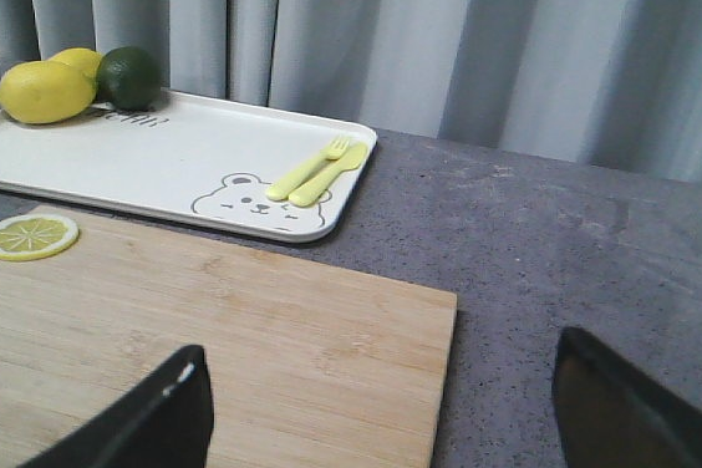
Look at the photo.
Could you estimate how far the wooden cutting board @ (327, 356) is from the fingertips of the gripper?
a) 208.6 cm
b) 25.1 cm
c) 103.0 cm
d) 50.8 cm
b

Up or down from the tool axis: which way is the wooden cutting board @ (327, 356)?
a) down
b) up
a

